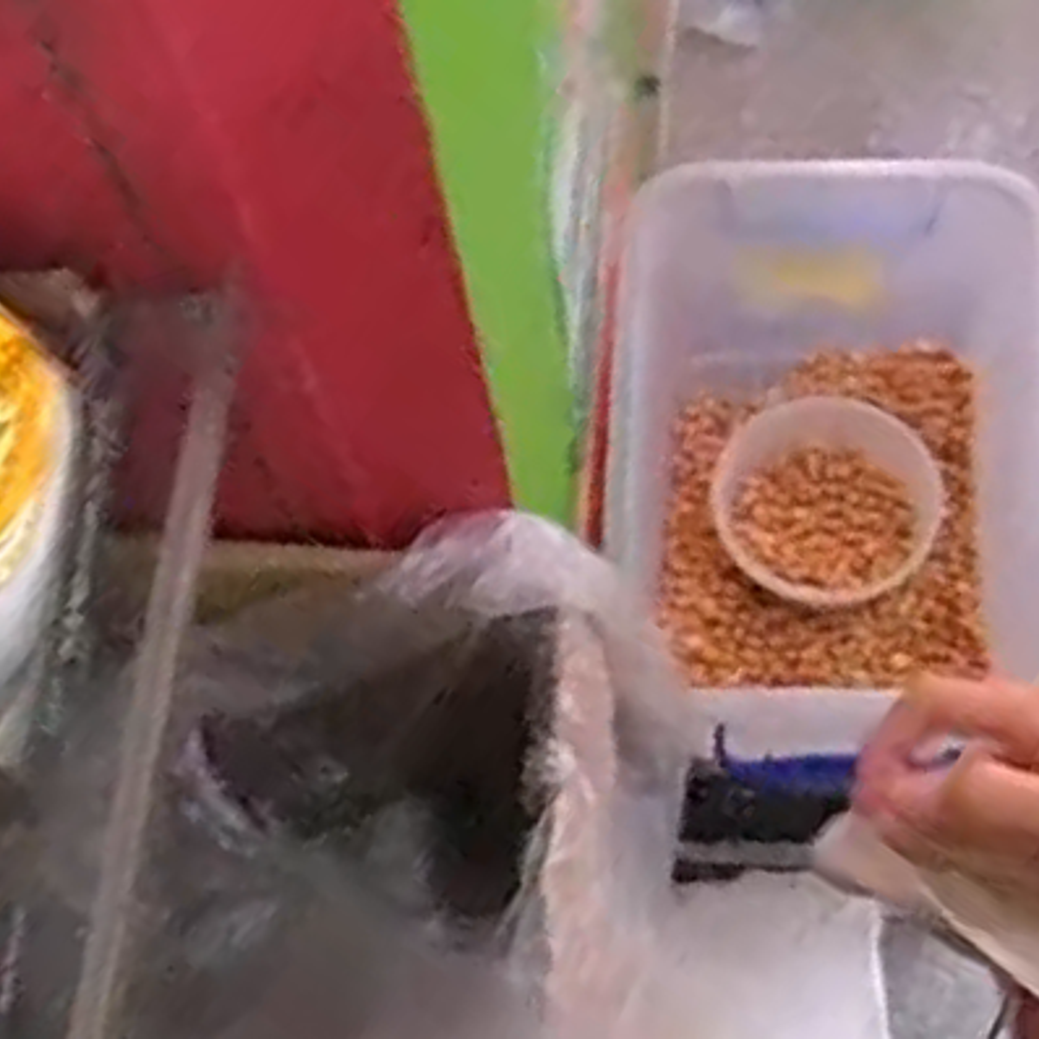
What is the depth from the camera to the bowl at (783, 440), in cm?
116.1
